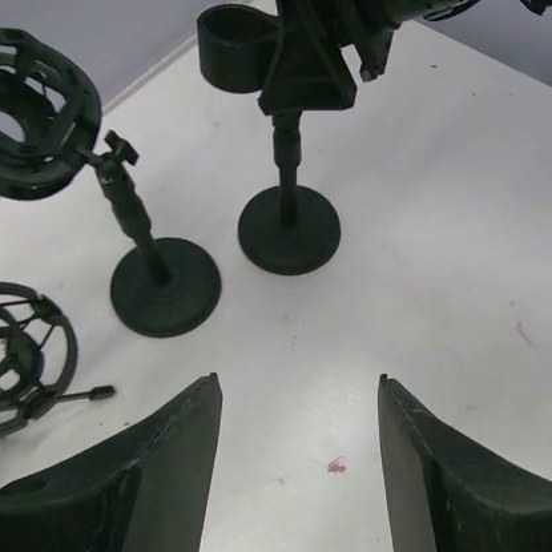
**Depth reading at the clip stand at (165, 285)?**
514 millimeters

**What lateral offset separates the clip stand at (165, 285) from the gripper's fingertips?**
left: 147 millimeters

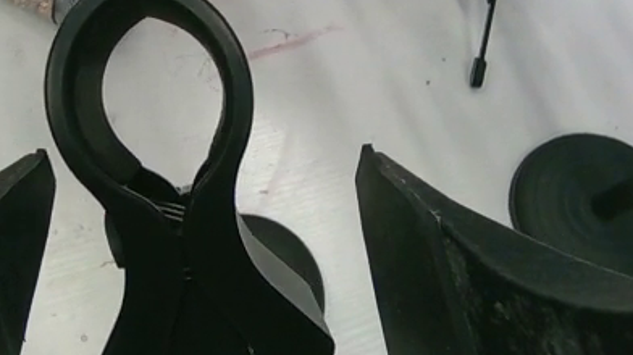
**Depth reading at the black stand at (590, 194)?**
424 millimeters

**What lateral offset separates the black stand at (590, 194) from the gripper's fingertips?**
right: 250 millimeters

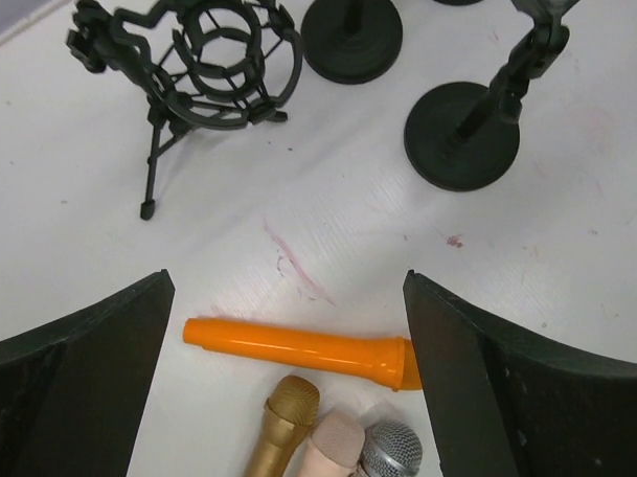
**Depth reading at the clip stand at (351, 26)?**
418 millimeters

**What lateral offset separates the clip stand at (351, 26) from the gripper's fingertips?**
right: 55 millimeters

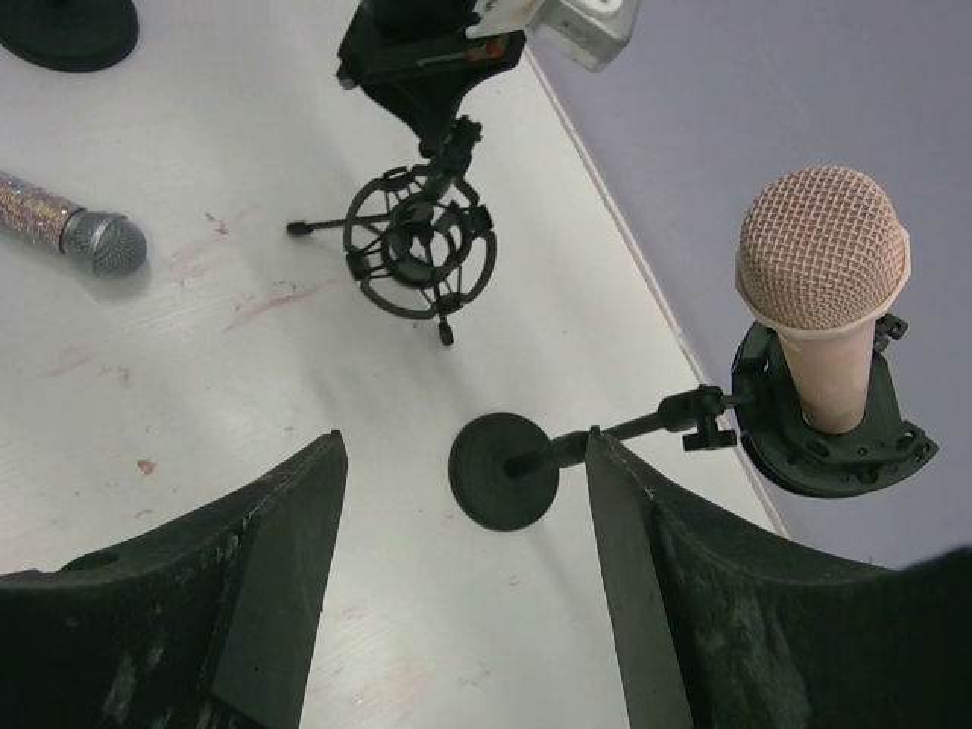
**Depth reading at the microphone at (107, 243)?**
437 millimeters

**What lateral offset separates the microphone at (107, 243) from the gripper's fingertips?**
left: 276 millimeters

